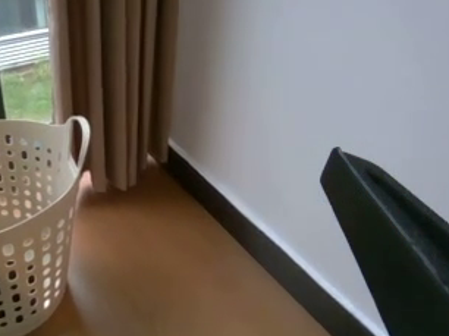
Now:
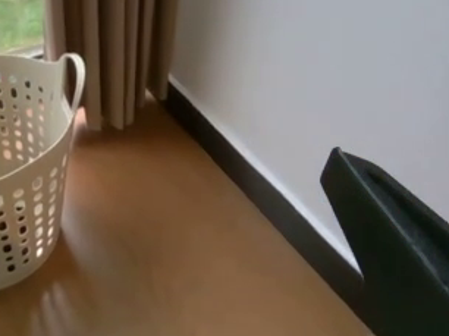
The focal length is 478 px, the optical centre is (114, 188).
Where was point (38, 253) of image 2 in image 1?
[46, 304]
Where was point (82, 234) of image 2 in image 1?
[88, 289]
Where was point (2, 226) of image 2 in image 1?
[12, 275]
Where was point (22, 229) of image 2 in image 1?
[31, 279]
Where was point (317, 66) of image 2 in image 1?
[303, 125]
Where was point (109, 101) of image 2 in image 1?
[113, 165]
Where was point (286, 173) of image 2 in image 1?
[283, 227]
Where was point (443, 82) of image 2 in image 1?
[416, 133]
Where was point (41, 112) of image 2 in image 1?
[49, 172]
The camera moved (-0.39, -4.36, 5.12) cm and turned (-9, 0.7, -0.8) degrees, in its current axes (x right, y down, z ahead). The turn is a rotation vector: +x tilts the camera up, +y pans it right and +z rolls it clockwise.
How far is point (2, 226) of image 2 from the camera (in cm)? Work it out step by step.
In image 1: (12, 275)
Lens distortion: small
Corrected for the turn = (12, 275) rotated by (9, -0.7, 0.8) degrees = (7, 198)
Disparity in y = 198 − 226 = -28 px
Pixels from centre = 198 − 188 = 10 px
Depth = (focal length × move down − pixels from centre × move ahead) / disparity = (478 × (-4.36) − 10 × 5.12) / (-28) = (-2084.08 − 51.2) / (-28) = -2135.28 / (-28) = 76.3 cm
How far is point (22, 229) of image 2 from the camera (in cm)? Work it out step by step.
In image 1: (31, 279)
Lens distortion: small
Corrected for the turn = (31, 279) rotated by (9, -0.7, 0.8) degrees = (26, 202)
Disparity in y = 202 − 229 = -27 px
Pixels from centre = 202 − 188 = 14 px
Depth = (focal length × move down − pixels from centre × move ahead) / disparity = (478 × (-4.36) − 14 × 5.12) / (-27) = (-2084.08 − 71.68) / (-27) = -2155.76 / (-27) = 79.8 cm
